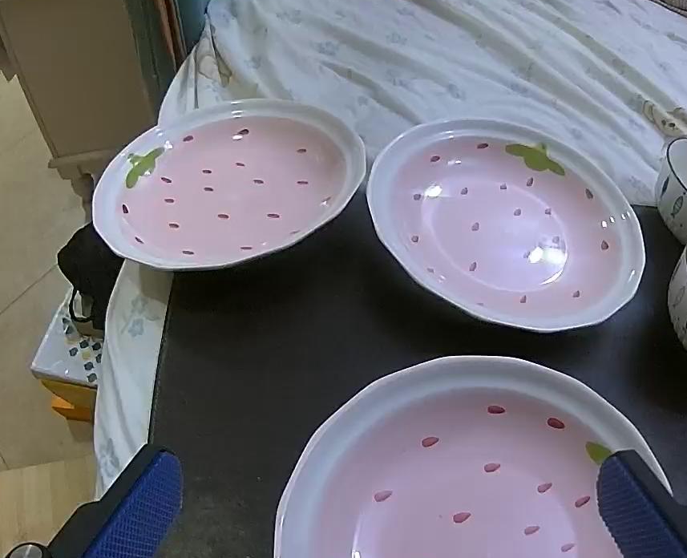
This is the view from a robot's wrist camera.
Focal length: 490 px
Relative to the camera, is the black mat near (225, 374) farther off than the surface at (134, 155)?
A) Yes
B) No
B

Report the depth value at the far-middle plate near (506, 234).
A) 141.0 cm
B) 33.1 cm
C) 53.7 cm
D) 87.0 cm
B

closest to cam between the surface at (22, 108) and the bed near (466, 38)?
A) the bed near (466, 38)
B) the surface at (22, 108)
A

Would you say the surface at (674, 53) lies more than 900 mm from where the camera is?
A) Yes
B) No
B

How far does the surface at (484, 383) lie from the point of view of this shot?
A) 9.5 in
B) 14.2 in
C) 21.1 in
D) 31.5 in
A

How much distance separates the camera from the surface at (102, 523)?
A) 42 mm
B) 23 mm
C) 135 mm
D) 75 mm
D

